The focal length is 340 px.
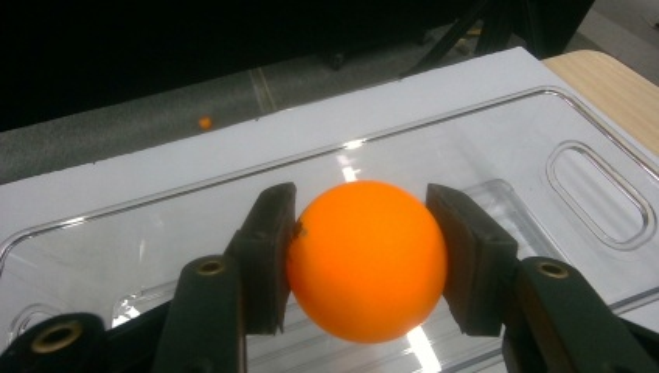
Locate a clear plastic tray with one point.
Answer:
(546,131)

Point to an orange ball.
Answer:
[366, 258]

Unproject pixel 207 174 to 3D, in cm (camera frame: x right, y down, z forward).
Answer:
(-8.6, -0.8, 24.0)

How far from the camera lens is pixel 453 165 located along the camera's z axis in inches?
8.79

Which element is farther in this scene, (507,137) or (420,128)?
(507,137)

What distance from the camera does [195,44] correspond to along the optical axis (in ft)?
3.334

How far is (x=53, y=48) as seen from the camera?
2.940 feet

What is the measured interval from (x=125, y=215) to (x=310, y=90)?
121.5 cm

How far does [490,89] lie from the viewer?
28.0cm

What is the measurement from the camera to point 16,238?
13.0cm

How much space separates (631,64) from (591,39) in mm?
204

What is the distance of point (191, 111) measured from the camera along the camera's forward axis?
4.063 feet

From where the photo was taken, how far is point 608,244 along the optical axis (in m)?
0.159

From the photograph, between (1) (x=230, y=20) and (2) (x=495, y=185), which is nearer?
(2) (x=495, y=185)

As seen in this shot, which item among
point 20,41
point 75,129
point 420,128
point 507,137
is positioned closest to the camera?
point 420,128

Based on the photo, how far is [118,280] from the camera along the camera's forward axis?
18.7 cm

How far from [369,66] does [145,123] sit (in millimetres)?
883

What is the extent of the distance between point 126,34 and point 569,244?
3.573 ft

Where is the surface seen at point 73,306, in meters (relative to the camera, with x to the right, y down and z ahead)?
(-0.116, 0.055, 0.153)
